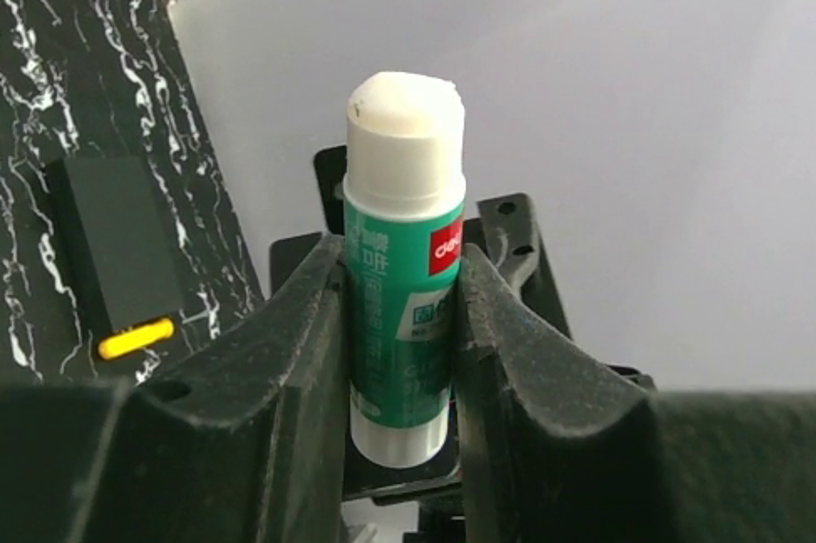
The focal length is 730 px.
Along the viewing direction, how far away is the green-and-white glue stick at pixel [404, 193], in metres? 0.107 m
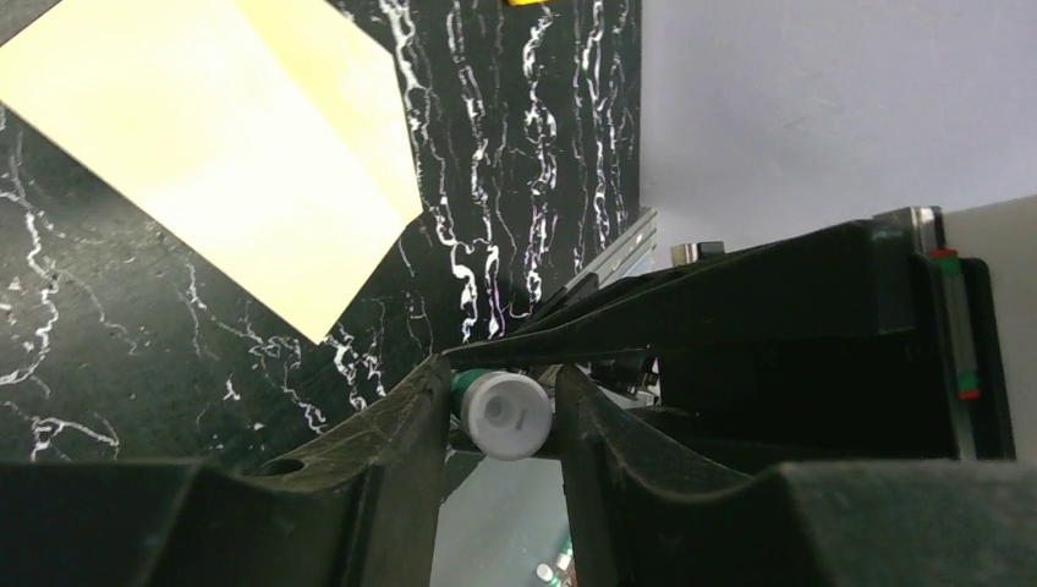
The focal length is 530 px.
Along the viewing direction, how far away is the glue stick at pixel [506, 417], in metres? 0.121 m
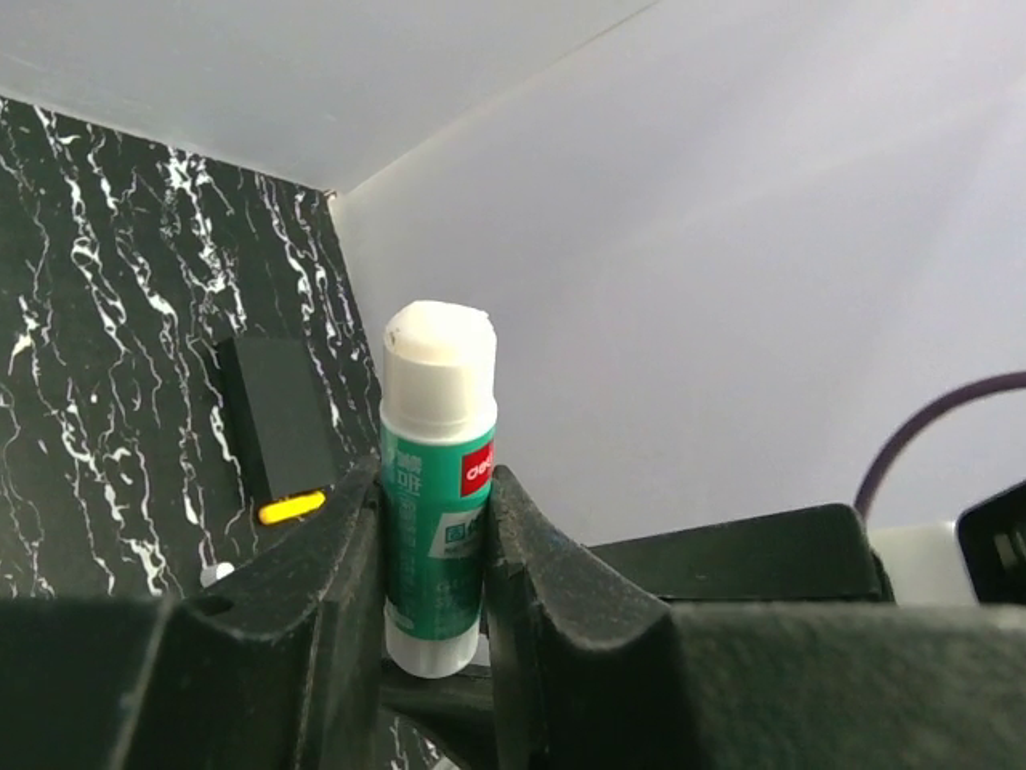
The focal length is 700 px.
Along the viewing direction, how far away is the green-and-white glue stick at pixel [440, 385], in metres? 0.104 m
